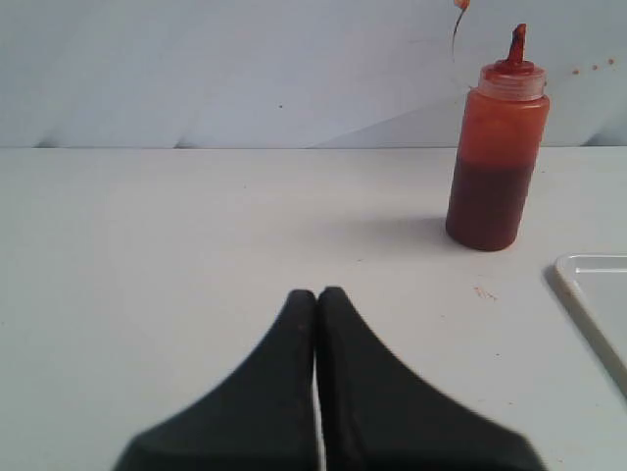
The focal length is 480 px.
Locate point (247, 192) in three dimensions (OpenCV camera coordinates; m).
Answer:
(-0.077, -0.025, 0.576)

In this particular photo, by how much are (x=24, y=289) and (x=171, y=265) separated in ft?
0.407

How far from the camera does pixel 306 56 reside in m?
0.613

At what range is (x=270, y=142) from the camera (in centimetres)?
68.1

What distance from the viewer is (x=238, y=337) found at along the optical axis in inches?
14.78

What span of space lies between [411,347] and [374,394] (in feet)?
1.022

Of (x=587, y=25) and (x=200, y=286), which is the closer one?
(x=200, y=286)

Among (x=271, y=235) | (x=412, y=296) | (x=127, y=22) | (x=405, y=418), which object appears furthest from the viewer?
(x=127, y=22)

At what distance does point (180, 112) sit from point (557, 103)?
51.7 centimetres

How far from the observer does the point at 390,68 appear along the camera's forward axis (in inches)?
24.69

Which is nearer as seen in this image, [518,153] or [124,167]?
[518,153]

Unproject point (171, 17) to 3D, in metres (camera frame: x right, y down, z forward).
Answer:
(-0.166, -0.234, 0.579)

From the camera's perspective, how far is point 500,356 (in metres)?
0.360

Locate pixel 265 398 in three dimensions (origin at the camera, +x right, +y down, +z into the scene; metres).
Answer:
(-0.007, 0.027, 0.071)

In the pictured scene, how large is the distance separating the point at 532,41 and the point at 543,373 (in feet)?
1.454

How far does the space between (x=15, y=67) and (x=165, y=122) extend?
0.614ft

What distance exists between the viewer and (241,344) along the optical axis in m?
0.369

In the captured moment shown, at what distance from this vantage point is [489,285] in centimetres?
43.2

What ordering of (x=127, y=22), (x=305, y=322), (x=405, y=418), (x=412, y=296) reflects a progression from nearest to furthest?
(x=405, y=418) → (x=305, y=322) → (x=412, y=296) → (x=127, y=22)

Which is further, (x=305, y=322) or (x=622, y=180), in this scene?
(x=622, y=180)

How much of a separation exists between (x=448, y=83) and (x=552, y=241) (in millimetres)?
258

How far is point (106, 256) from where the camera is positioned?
0.465m

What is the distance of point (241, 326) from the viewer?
0.386 m
